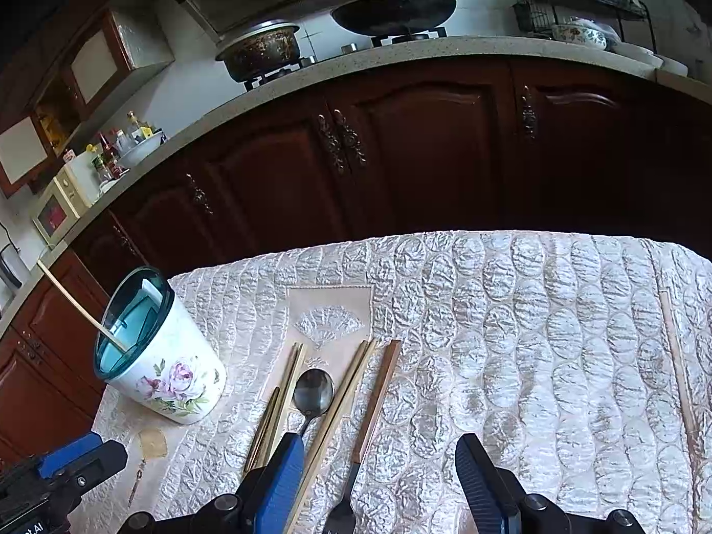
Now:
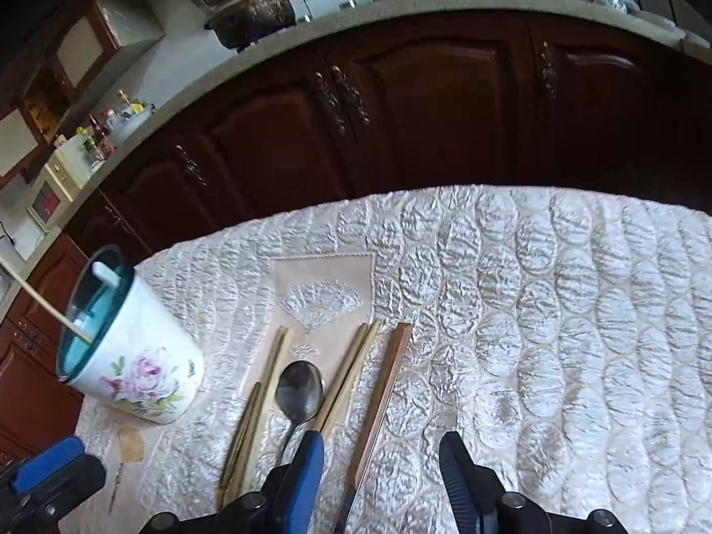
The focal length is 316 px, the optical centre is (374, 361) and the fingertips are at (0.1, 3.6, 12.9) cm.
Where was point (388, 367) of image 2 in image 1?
[383, 374]
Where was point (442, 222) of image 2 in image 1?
[426, 261]
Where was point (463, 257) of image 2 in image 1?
[442, 288]
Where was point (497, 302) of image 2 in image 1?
[468, 323]
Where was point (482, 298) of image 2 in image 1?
[456, 320]
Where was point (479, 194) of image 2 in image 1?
[455, 238]
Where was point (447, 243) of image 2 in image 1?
[429, 278]
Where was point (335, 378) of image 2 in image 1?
[342, 382]
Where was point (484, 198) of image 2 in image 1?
[459, 241]
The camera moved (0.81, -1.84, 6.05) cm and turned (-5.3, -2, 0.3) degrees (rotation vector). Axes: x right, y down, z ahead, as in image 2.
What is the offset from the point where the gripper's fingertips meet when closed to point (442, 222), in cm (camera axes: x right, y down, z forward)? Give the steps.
Match in image 1: (426, 261)
Lens distortion: small
Corrected for the turn = (426, 261) rotated by (5.3, 2, -0.3) degrees = (439, 227)
Disparity in y = 227 − 222 = 5 px, too small to triangulate
Depth by eye ≈ 20.7 cm
Right of the camera ≈ 4.8 cm
Down from the camera ≈ -9.9 cm
Offset = (right, down, depth) − fingertips = (4.8, -9.9, 20.7) − (0.1, 3.6, 12.9) = (4.7, -13.5, 7.8) cm
Is that point where the fingertips would close? no
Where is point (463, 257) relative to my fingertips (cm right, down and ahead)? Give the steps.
Match in image 1: (442, 288)
Lens distortion: small
Corrected for the turn = (442, 288) rotated by (5.3, 2, -0.3) degrees = (455, 255)
Disparity in x = 455 − 463 = -8 px, too small to triangulate
Depth by eye ≈ 20.3 cm
Right of the camera ≈ 6.1 cm
Down from the camera ≈ -7.2 cm
Offset = (right, down, depth) − fingertips = (6.1, -7.2, 20.3) − (0.1, 3.6, 12.9) = (6.0, -10.8, 7.4) cm
Is that point where the fingertips would close? no
